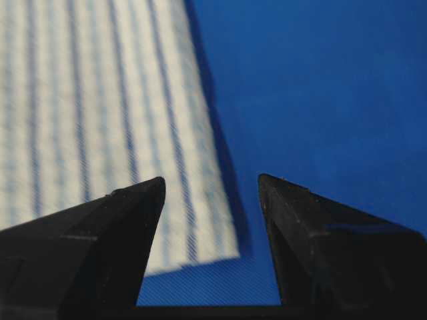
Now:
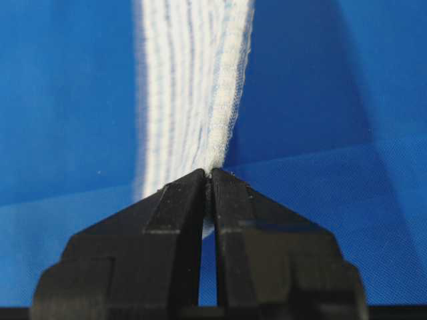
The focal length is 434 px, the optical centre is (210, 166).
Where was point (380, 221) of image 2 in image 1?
[361, 169]
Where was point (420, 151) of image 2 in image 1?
[403, 86]
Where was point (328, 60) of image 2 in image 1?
out of view
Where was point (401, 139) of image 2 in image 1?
[382, 74]
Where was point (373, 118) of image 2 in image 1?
[349, 50]
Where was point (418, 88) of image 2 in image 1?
[399, 14]
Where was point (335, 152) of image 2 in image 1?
[307, 91]
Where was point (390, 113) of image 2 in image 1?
[368, 44]
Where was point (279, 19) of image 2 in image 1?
out of view
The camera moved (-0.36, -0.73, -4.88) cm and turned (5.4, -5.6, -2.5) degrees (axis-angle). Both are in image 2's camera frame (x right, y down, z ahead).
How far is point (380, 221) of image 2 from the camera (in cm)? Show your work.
Same point in image 1: (361, 169)
Lens distortion: small
Without the rotation = (361, 169) rotated by (-5.4, 5.6, 2.5) degrees = (410, 219)
Parallax in x = 410 - 380 = 30 px
Pixels from centre = 410 - 210 = 200 px
Depth = (focal length · move right - pixels from centre · move ahead) / parallax = (434 · (-0.36) - 200 · (-4.88)) / 30 = (-156.24 - (-976)) / 30 = 819.76 / 30 = 27.3 cm
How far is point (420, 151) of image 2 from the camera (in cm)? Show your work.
Same point in image 1: (403, 86)
Lens distortion: small
Without the rotation = (403, 86) rotated by (-5.4, 5.6, 2.5) degrees = (456, 134)
Parallax in x = 456 - 420 = 36 px
Pixels from centre = 456 - 210 = 246 px
Depth = (focal length · move right - pixels from centre · move ahead) / parallax = (434 · (-0.36) - 246 · (-4.88)) / 36 = (-156.24 - (-1200.48)) / 36 = 1044.24 / 36 = 29.0 cm
